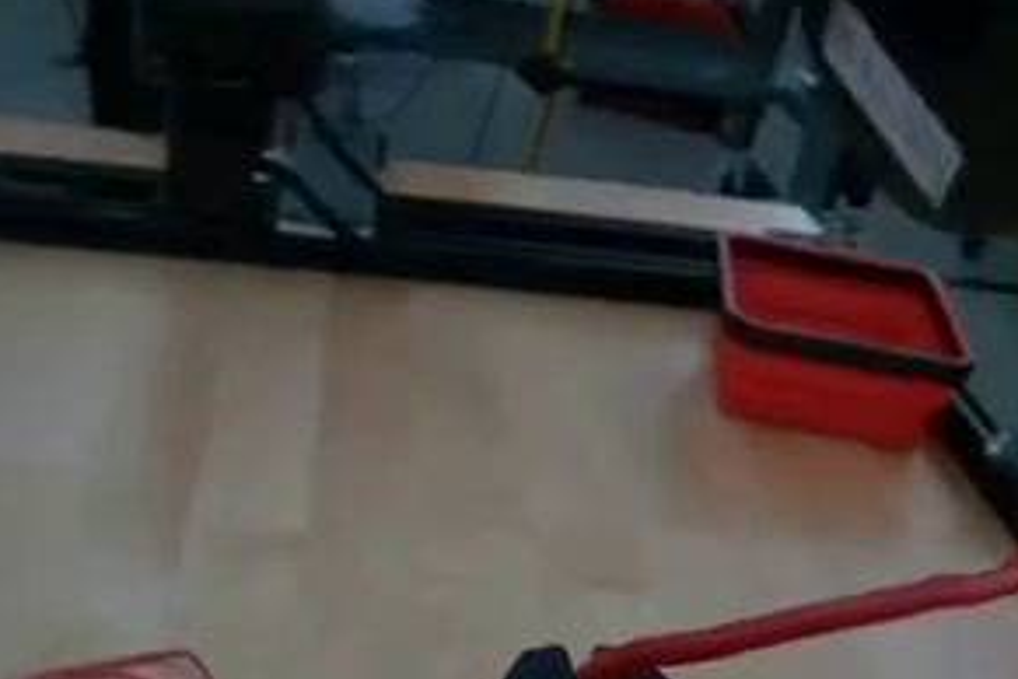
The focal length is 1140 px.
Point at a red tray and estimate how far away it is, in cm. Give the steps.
Location: (841, 351)
Opposite edges: (721, 319), (971, 370)
Apparent size = √((971 − 721)² + (370 − 319)²) = 255 px
Actual size ≈ 11.2 cm
Distance from the camera = focal length × actual size ÷ apparent size = 1140 × 11.2 ÷ 255 = 50.1 cm
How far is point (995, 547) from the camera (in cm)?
47.6
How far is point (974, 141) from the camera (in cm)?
13.2
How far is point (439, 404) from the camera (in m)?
0.506
